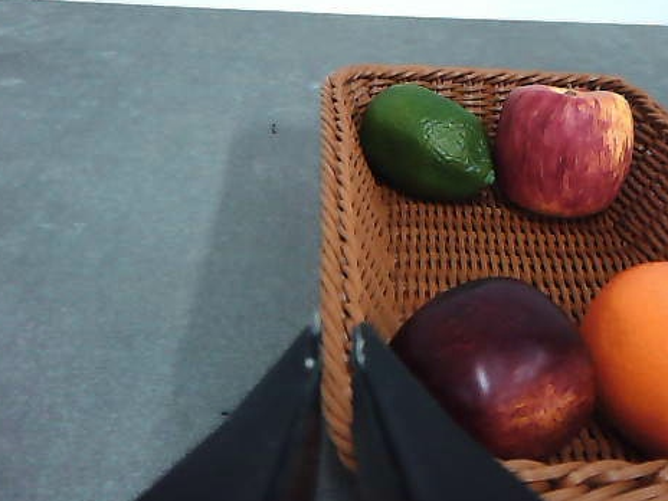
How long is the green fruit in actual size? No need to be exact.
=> Approx. 81 mm
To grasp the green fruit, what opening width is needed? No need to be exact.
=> Approx. 57 mm
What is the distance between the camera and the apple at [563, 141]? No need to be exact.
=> Approx. 331 mm
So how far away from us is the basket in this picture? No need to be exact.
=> Approx. 337 mm
